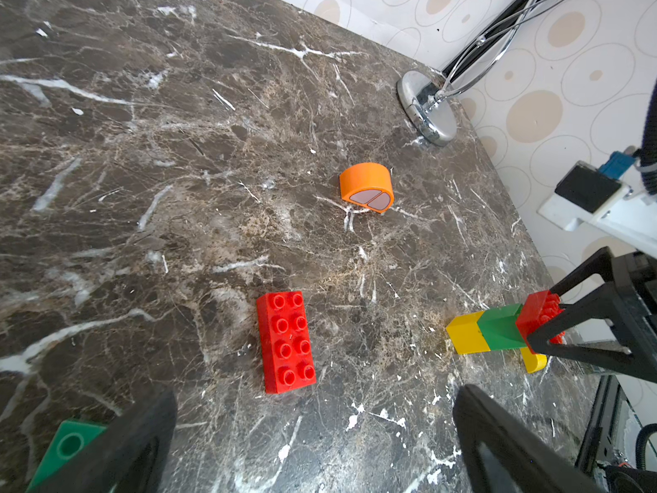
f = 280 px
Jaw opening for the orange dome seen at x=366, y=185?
The orange dome seen at x=366, y=185 is roughly 5.8 centimetres across.
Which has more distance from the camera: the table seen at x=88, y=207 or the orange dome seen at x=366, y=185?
Comparing the orange dome seen at x=366, y=185 with the table seen at x=88, y=207, the object at greater depth is the orange dome.
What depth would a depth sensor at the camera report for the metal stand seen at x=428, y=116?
The z-distance from the camera to the metal stand seen at x=428, y=116 is 49.6 centimetres.
